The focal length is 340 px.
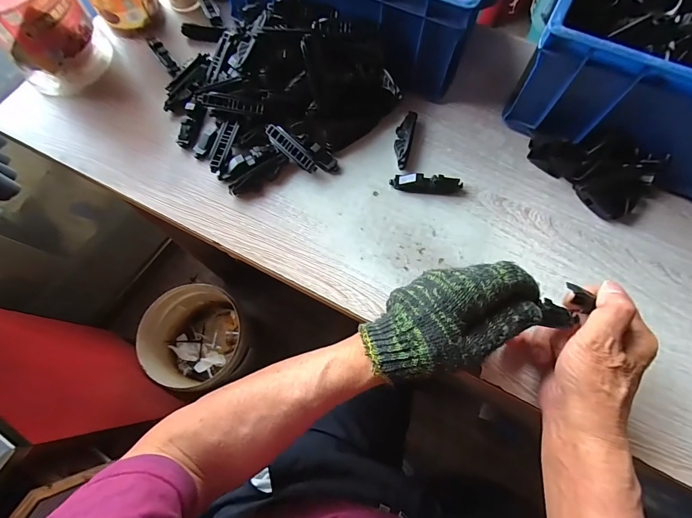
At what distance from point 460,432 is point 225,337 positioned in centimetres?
73.9

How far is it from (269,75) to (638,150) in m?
0.420

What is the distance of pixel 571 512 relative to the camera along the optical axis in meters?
0.252

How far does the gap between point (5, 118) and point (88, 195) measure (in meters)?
0.799

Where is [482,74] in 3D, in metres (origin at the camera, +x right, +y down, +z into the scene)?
(0.183, -0.248, 0.455)

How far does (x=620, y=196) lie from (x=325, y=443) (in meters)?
0.464

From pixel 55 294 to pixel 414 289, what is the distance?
127.5 cm

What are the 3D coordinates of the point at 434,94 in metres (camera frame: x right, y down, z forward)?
(0.111, -0.207, 0.425)

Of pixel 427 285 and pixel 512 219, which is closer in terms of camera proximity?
pixel 427 285

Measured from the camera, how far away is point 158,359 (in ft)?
2.955

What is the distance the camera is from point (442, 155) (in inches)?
16.54

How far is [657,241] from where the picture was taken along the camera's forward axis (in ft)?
1.235

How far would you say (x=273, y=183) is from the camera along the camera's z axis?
40.6cm

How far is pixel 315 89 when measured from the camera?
381 millimetres

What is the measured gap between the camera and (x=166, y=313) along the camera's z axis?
91.2 centimetres

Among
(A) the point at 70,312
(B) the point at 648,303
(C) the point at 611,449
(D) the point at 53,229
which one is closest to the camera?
(C) the point at 611,449

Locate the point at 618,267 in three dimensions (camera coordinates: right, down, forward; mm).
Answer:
(295, 9, 367)

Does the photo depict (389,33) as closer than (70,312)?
Yes

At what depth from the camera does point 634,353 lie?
10.16 inches

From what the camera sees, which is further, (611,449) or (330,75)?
(330,75)

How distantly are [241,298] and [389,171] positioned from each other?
2.426 ft

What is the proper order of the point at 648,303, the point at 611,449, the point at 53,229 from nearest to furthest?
the point at 611,449, the point at 648,303, the point at 53,229

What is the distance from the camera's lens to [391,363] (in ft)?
0.916
